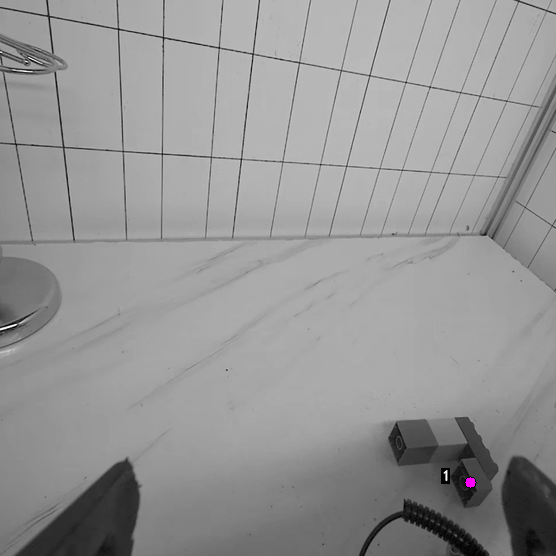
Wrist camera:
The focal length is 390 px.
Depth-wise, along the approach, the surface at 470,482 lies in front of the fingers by 19.7 cm.
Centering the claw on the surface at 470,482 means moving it 17.0 cm to the right and 28.8 cm down.
